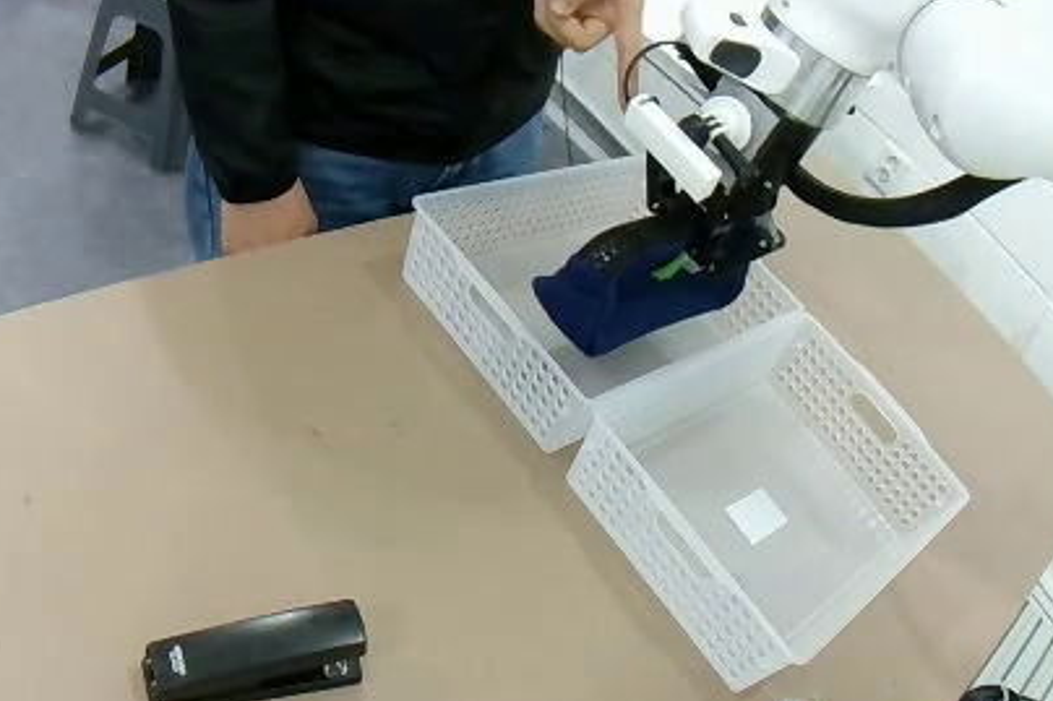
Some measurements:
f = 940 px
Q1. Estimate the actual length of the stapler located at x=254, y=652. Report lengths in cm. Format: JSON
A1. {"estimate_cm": 11.6}

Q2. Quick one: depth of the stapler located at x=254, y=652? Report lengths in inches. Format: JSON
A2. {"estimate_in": 18.3}

